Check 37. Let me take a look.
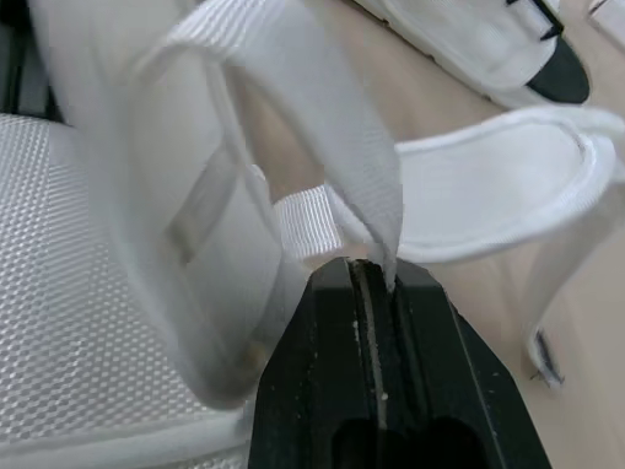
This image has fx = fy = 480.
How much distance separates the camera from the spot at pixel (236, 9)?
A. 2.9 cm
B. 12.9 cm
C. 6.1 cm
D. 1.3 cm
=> C.
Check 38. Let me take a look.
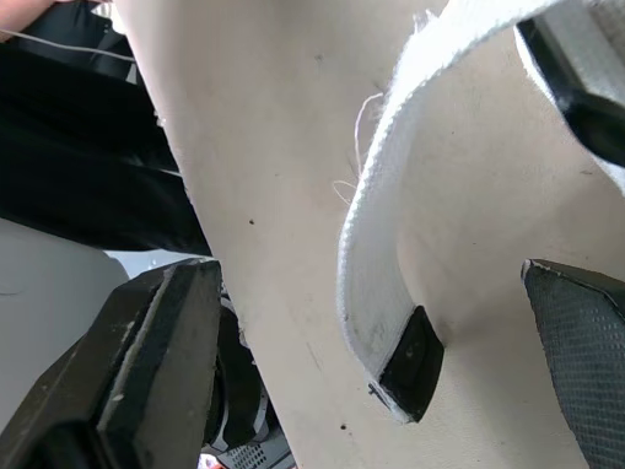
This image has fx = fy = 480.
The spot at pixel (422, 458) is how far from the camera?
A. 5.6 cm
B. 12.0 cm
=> B.
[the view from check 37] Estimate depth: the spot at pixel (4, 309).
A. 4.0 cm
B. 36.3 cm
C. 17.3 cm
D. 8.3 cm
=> D.
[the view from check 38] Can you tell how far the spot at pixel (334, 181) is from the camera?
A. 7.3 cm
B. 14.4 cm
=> B.
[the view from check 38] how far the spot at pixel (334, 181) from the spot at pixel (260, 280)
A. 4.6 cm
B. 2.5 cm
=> A.
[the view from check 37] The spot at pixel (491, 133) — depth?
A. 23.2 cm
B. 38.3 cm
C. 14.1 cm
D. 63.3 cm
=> C.
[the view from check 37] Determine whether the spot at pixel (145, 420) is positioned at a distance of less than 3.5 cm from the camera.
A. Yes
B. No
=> B.
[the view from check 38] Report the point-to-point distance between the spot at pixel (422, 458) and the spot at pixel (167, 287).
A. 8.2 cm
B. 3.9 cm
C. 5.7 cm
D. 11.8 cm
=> A.
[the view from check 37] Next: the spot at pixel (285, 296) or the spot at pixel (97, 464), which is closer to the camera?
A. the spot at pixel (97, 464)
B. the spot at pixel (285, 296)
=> A.
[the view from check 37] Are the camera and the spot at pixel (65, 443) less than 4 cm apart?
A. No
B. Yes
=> A.
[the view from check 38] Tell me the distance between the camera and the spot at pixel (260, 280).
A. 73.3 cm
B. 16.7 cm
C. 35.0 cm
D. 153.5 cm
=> B.
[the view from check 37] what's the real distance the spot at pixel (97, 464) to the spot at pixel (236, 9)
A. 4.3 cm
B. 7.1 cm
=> B.
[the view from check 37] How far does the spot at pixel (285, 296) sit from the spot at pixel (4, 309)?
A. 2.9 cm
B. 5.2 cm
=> B.
